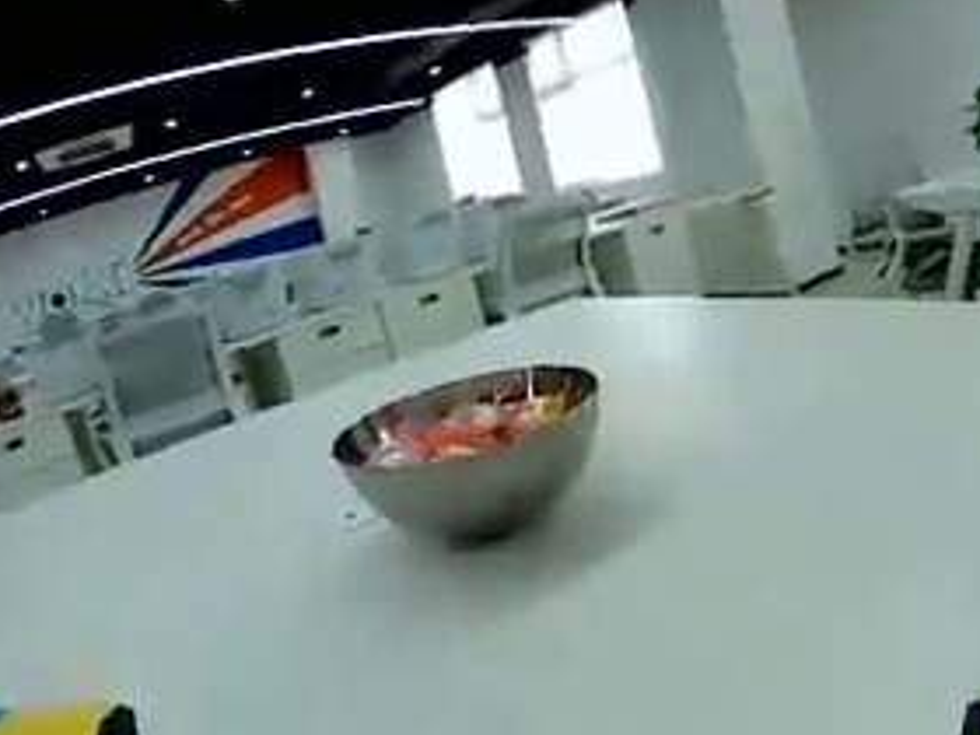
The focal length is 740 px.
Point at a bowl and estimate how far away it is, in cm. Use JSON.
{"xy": [491, 491], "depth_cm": 47.2}
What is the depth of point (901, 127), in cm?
460.9
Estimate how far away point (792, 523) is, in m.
0.445
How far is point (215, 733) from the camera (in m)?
0.345
